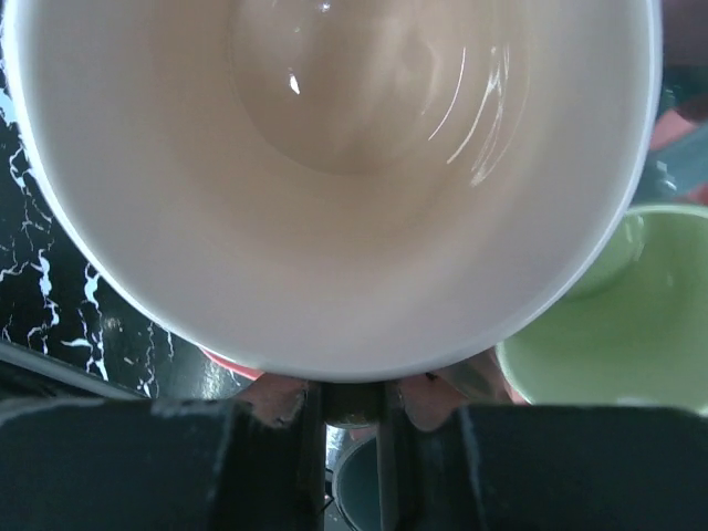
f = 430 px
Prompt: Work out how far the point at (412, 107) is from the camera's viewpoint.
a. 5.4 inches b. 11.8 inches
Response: a.

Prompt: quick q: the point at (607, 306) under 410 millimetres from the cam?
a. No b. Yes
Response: b.

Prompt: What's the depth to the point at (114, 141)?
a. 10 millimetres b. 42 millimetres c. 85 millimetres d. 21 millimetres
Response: c.

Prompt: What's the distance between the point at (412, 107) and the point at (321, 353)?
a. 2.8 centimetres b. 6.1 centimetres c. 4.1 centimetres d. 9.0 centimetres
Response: d.

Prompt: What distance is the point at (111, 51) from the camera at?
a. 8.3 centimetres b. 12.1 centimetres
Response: a.

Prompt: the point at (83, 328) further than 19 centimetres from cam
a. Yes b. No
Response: a.

